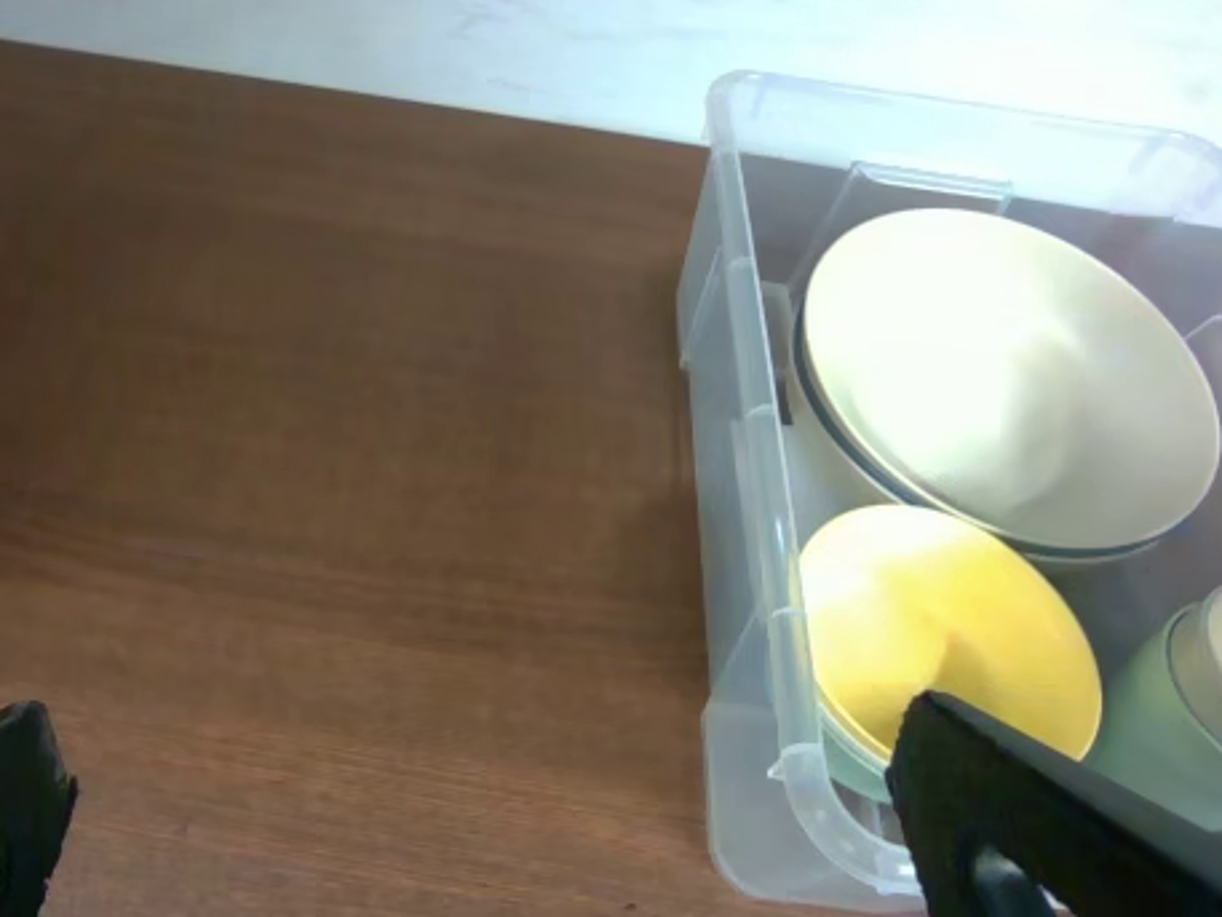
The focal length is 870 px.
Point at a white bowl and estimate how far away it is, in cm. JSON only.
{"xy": [1012, 386], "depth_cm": 48.0}
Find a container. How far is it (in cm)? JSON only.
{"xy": [835, 156], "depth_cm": 48.2}
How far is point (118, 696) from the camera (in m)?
0.37
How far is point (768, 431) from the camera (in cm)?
31.0
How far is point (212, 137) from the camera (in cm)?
59.9
